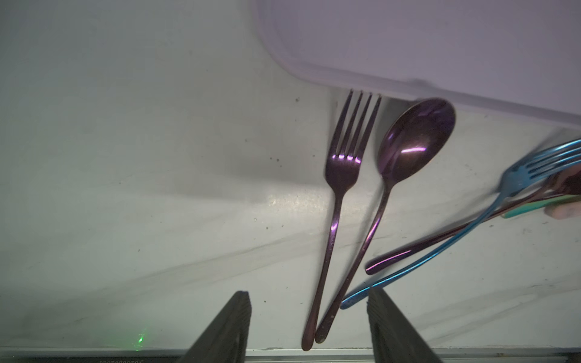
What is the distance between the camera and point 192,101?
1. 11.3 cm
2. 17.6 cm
1
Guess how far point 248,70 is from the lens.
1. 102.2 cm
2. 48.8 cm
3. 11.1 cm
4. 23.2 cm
3
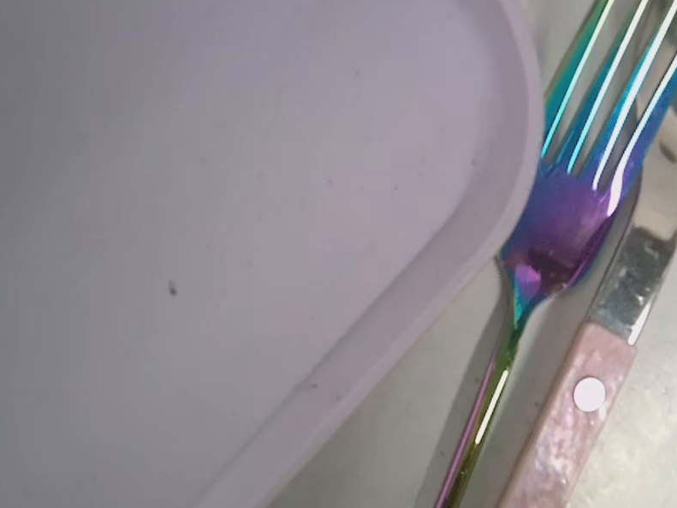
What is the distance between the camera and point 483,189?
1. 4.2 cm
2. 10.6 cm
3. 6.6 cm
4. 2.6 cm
2
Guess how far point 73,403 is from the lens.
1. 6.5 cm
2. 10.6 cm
2
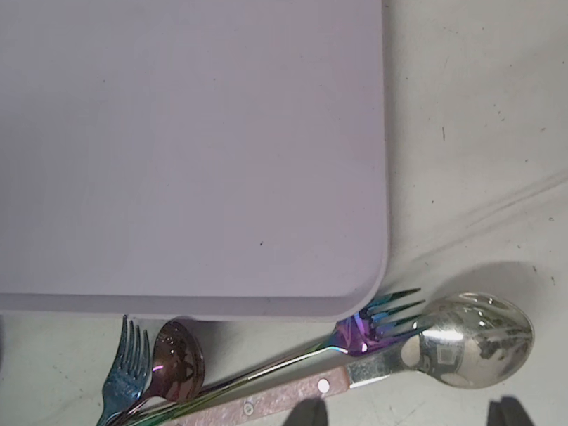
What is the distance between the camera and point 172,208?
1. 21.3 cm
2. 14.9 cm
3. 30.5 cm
3
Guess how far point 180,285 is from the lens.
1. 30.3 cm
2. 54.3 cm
1
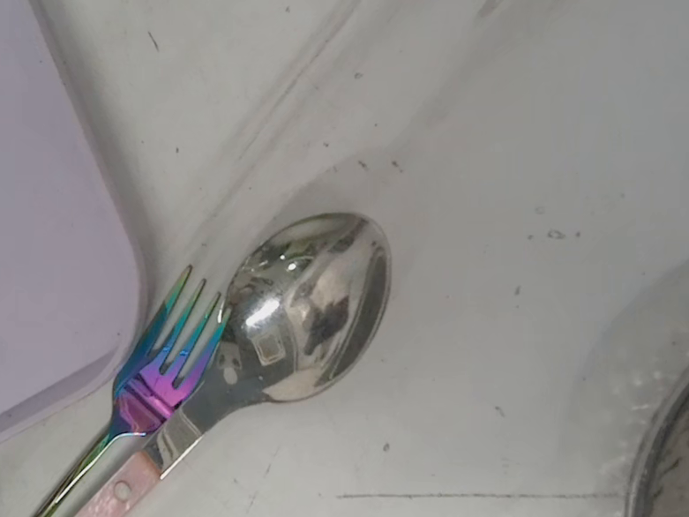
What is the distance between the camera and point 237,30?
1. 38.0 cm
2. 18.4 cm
2
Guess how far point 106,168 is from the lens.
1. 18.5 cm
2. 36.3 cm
1
